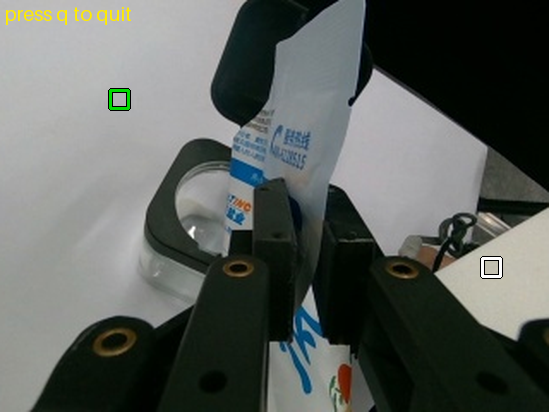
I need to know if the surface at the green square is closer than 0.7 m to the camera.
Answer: Yes.
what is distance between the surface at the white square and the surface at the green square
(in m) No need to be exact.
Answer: From the surface at the white square to the surface at the green square it is 0.29 m.
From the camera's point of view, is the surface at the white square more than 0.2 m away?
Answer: No.
